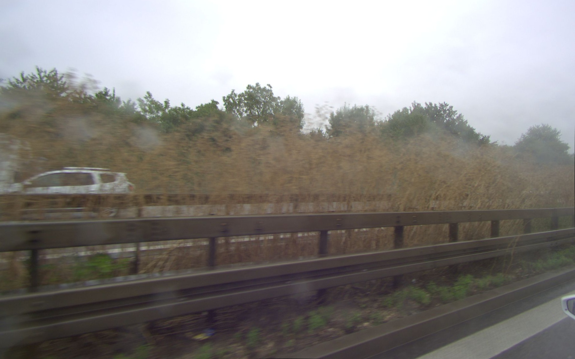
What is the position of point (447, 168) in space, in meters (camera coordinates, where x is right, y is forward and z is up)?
(2.65, 4.95, 0.21)

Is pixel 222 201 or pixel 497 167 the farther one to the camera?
pixel 497 167

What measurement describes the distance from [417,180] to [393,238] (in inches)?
40.6

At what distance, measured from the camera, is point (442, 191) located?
5177 millimetres

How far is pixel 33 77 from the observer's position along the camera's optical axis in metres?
2.49

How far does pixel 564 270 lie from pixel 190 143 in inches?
248

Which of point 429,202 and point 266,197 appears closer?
point 266,197

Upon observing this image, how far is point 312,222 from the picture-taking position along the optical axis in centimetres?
319

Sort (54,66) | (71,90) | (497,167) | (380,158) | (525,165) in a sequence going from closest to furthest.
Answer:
(71,90)
(54,66)
(380,158)
(497,167)
(525,165)

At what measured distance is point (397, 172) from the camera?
194 inches

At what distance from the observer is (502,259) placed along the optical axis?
5.00m

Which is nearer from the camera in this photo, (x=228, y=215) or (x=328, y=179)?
(x=228, y=215)

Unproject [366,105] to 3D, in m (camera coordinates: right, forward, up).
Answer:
(1.20, 4.65, 1.16)

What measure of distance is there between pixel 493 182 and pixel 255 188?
4821 mm

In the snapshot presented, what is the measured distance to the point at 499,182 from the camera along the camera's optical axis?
559cm

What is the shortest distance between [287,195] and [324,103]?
156 cm

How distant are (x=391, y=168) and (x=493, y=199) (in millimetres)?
2973

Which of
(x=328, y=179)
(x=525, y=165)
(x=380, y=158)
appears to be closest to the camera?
(x=328, y=179)

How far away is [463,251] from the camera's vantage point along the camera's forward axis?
4.35 meters

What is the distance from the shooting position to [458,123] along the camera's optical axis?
2731 inches

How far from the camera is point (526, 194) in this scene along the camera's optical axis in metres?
6.16

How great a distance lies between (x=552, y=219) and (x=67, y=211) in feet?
34.2

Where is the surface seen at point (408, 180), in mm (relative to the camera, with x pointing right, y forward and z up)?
(1855, 4616, 20)
